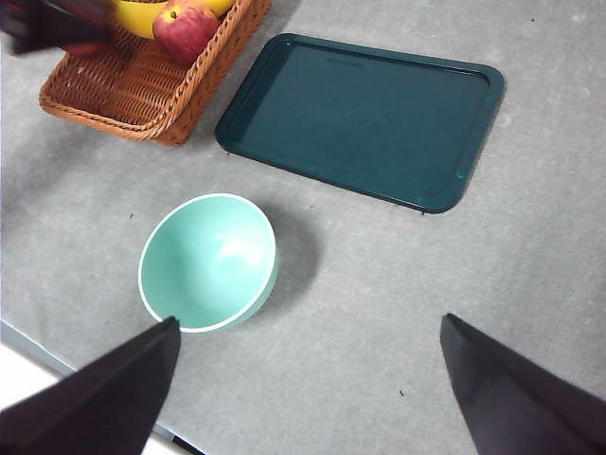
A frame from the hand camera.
If you covered the right half of this photo with your hand, would most of the bowl seen at column 209, row 261 still be visible?
Yes.

If the bowl seen at column 209, row 261 were nudged away from the picture's centre line, which way would it travel, right or left?
Left.

